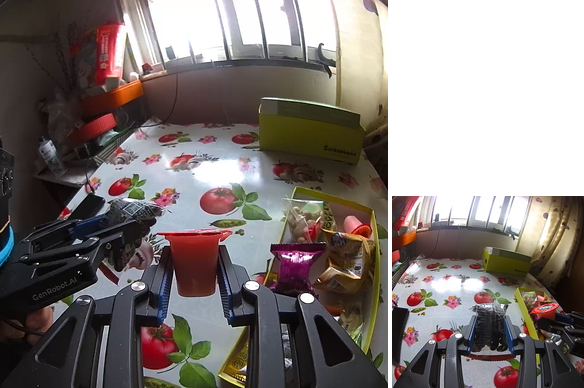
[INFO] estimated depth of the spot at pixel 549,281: 33.5 inches.
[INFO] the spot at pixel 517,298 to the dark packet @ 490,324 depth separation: 8.7 inches.
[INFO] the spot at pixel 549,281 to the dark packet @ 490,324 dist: 40.7 inches.
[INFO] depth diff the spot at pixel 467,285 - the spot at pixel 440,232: -5.4 inches.
